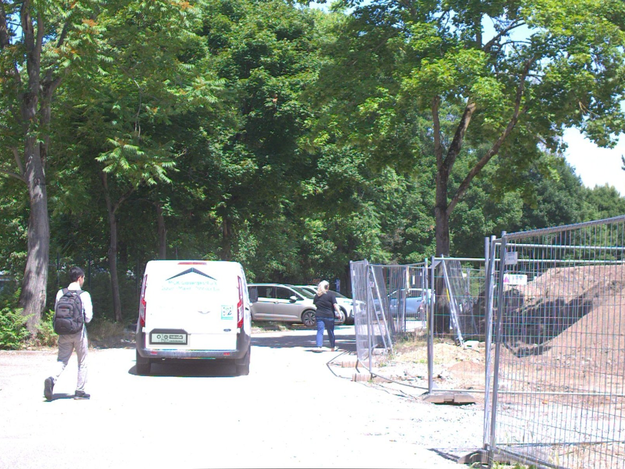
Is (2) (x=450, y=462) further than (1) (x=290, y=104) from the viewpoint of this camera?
No

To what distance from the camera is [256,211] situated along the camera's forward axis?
4204 cm

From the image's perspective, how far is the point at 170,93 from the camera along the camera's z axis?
29.6 meters

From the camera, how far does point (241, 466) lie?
11458 mm

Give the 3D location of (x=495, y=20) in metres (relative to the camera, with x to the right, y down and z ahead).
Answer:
(4.60, -5.34, 33.61)

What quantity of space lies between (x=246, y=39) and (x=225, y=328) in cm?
1962

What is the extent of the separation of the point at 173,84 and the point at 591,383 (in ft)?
43.3

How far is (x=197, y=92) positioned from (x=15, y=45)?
4624 mm

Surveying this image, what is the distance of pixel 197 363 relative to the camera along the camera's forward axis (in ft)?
76.3

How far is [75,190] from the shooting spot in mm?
30652

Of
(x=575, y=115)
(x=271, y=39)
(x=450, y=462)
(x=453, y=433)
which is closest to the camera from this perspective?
(x=450, y=462)

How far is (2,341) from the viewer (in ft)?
93.3

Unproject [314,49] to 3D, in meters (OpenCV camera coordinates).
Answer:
(0.06, -5.72, 41.61)

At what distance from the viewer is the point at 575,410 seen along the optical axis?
18.2 metres

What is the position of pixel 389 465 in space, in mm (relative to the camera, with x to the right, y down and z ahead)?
(684, 2044, 11939)

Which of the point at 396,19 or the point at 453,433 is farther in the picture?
the point at 396,19

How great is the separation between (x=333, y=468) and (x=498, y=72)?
18.2m

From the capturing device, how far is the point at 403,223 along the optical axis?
218 ft

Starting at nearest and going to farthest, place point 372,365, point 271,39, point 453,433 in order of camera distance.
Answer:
1. point 453,433
2. point 372,365
3. point 271,39

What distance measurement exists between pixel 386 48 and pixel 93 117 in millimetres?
7433

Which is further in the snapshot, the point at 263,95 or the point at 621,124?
the point at 263,95

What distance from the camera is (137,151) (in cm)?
2869

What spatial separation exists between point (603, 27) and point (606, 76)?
38.7 inches
